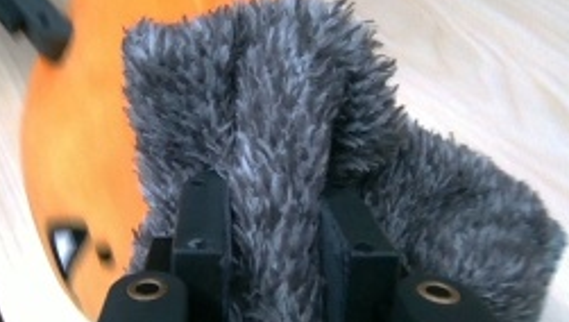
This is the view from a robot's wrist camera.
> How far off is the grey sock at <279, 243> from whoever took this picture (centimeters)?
8.1 centimeters
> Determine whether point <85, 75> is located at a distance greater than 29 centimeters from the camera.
no
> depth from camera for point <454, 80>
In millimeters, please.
249 millimeters
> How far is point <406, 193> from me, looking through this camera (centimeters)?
10.0 centimeters
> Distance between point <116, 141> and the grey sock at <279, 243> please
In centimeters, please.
6.2 centimeters
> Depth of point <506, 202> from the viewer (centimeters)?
10.2 centimeters
